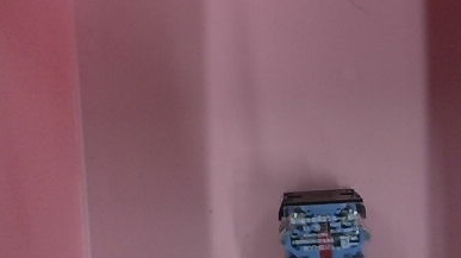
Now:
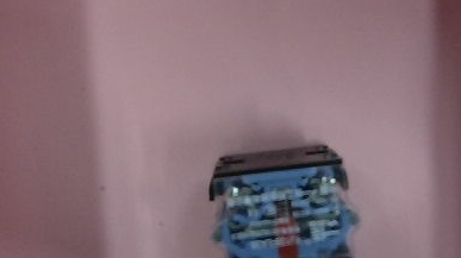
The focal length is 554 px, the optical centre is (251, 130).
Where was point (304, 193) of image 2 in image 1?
[337, 218]
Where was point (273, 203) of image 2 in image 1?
[318, 224]
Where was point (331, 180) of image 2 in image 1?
[355, 211]
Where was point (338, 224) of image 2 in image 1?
[358, 239]
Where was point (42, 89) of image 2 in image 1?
[175, 148]
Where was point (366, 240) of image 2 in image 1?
[375, 250]
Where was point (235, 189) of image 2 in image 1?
[295, 213]
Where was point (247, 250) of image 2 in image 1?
[300, 251]
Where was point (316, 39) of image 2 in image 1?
[347, 122]
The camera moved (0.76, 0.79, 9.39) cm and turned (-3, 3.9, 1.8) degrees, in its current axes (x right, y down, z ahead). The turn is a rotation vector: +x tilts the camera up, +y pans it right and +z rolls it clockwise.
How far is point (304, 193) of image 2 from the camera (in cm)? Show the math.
Match in image 1: (337, 218)
Lens distortion: small
With the camera's turn undone = (337, 218) rotated by (3, -3.9, -1.8) degrees = (300, 186)
Parallax in y = 186 − 193 = -7 px, too small to triangulate
Depth ≈ 13.5 cm
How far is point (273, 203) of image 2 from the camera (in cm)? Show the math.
Match in image 1: (318, 224)
Lens distortion: small
With the camera's turn undone = (318, 224) rotated by (3, -3.9, -1.8) degrees = (282, 192)
Parallax in y = 192 − 203 = -11 px
Pixels from centre = 192 − 130 = 62 px
Depth = (focal length × move down − pixels from centre × move ahead) / parallax = (554 × 0.79 − 62 × 9.39) / (-11) = (437.66 − 582.18) / (-11) = -144.52 / (-11) = 13.1 cm
